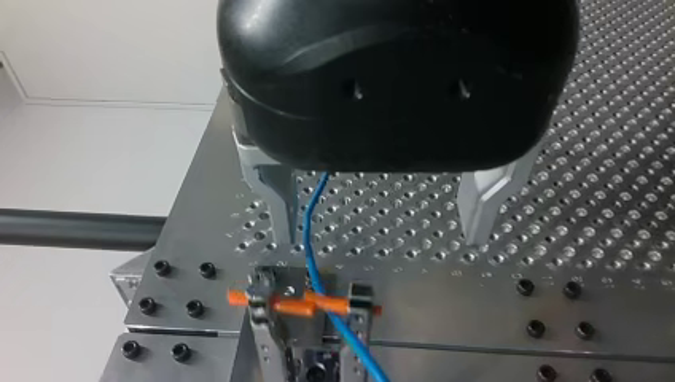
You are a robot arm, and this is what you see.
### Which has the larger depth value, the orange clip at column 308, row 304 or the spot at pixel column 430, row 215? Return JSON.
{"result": "spot at pixel column 430, row 215"}

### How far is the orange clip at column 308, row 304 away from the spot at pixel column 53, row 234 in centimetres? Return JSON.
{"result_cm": 35.5}

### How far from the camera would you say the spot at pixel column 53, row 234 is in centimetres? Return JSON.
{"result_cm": 39.7}

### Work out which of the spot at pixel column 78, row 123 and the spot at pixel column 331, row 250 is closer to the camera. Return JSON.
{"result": "spot at pixel column 331, row 250"}

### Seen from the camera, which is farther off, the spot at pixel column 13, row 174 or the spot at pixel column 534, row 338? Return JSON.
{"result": "spot at pixel column 13, row 174"}

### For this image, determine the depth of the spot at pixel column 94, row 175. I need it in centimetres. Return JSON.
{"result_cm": 142.4}

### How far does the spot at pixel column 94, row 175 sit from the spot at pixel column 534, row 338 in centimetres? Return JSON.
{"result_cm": 141.6}

